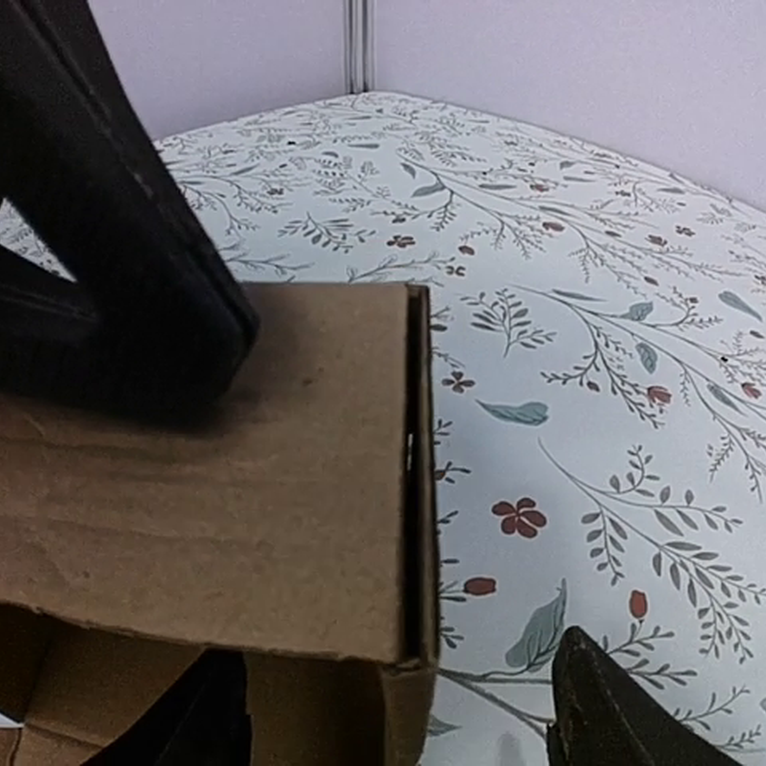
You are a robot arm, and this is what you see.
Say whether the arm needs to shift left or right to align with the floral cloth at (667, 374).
It's right for the floral cloth at (667, 374).
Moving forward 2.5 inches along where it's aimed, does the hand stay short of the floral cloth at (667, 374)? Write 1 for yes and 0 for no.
1
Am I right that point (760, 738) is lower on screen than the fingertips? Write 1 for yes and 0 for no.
1.
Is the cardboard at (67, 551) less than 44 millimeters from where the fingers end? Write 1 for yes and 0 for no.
0
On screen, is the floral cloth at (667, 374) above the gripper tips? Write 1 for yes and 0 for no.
1.
